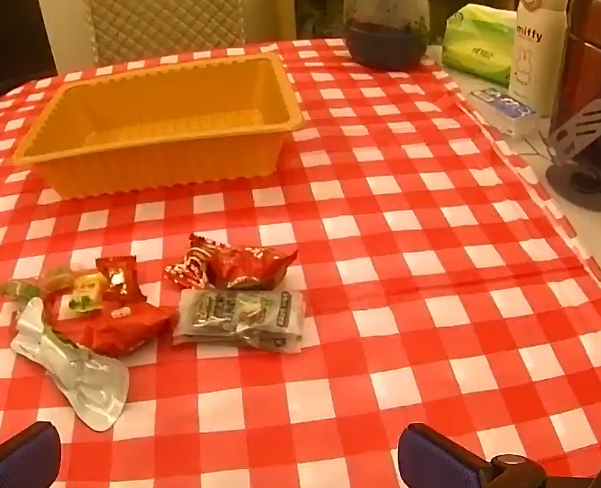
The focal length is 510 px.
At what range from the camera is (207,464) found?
0.900 feet

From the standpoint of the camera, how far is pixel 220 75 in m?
0.596

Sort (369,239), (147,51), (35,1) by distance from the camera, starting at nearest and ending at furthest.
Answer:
(369,239) < (147,51) < (35,1)

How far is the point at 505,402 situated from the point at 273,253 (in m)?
0.185

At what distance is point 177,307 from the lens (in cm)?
36.6

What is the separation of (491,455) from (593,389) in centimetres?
9.9

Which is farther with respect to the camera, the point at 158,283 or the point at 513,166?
the point at 513,166

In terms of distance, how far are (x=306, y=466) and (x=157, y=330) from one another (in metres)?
0.133

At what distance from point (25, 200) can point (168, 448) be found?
343 mm

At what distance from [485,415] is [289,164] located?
31.7cm

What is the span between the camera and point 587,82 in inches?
19.62

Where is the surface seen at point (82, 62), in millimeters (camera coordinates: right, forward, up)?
(-695, 1528, 617)

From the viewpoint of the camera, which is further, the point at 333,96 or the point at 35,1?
the point at 35,1

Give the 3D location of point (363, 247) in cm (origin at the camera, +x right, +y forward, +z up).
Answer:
(5.2, 42.1, -0.3)

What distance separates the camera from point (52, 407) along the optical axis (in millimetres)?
301

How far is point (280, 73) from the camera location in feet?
1.807

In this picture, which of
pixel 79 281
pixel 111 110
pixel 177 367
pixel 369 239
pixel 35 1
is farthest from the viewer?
pixel 35 1

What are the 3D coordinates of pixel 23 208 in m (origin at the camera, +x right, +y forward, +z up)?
(-0.284, 0.481, 0.043)

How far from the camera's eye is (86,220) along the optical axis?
460 millimetres

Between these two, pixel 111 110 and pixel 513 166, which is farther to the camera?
pixel 111 110

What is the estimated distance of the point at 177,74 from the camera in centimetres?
58.9

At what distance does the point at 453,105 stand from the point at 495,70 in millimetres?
154

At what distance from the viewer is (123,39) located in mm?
1280
